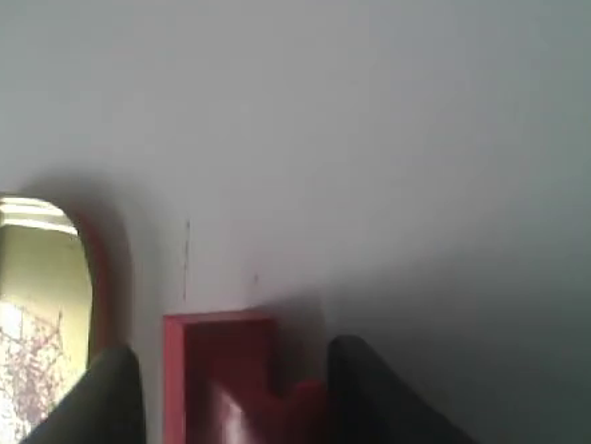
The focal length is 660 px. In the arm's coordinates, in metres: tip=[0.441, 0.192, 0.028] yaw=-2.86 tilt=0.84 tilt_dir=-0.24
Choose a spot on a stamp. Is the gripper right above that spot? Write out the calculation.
Stamp: pixel (226, 423)
Where the gripper would land: (216, 407)
Gap right in the picture ≈ 0.003 m
Gap up in the picture ≈ -0.002 m
Picture right, in the arm's axes = (cos(yaw), sin(yaw)) = (cos(-2.86), sin(-2.86)) = (-0.961, -0.278)
Picture up, in the arm's axes = (-sin(yaw), cos(yaw)) = (0.278, -0.961)
Move = gap right * picture right + gap up * picture up = 0.003 * (-0.961, -0.278) + (-0.002) * (0.278, -0.961) = (-0.003, 0.001) m
Target = tip + move = (0.441, 0.192) + (-0.003, 0.001) = (0.438, 0.193) m
Length of the move = sqrt((-0.003)^2 + 0.001^2) = 0.003 m
Lined up (within 0.02 m)? 0.003 < 0.02, so yes
